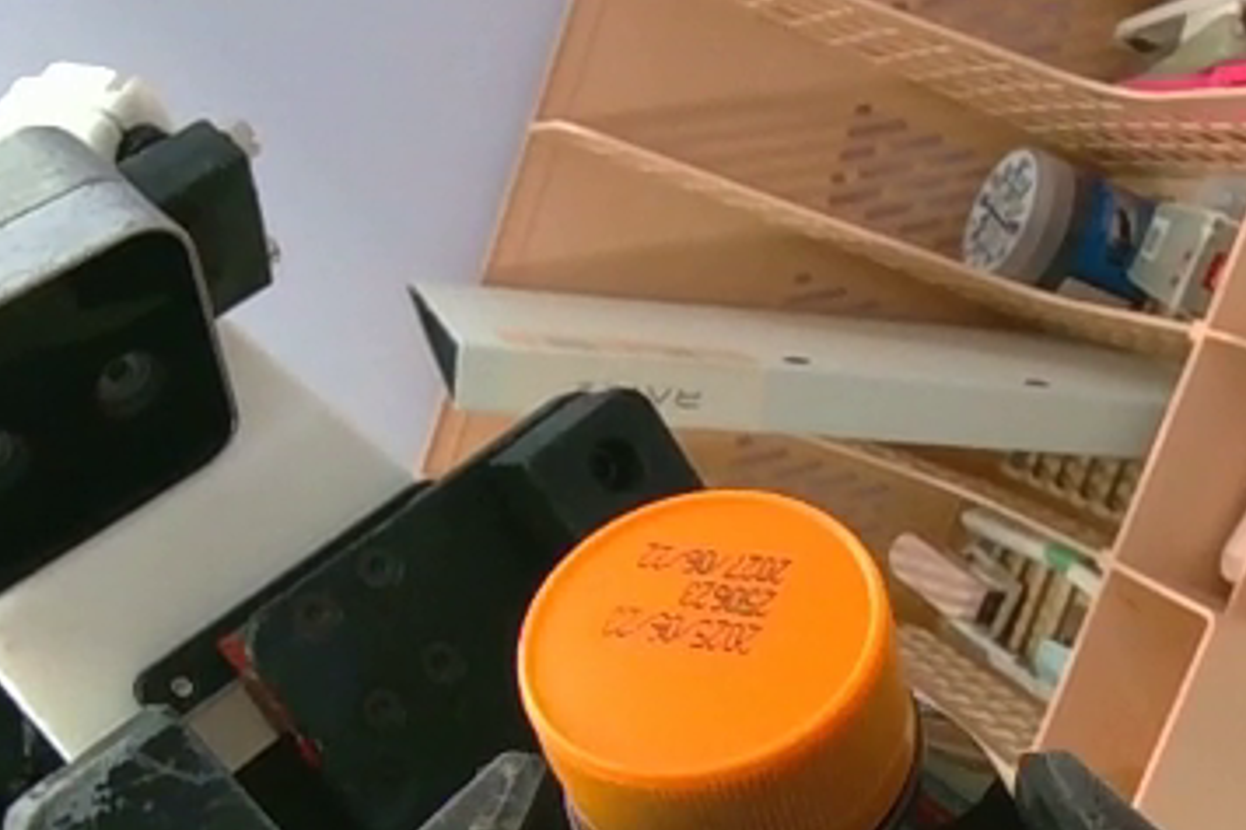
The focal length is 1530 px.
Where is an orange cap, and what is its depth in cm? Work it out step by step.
Position in the image: (708, 660)
Opposite edges: (547, 752), (892, 637)
Size in pixels = sqrt((892 - 547)^2 + (752 - 637)^2) = 364 px
Physical size ≈ 2.7 cm
Distance = focal length * physical size / size in pixels = 1530 * 2.7 / 364 = 11.3 cm
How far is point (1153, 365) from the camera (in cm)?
57.0
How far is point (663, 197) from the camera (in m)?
0.657
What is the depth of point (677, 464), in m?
0.206
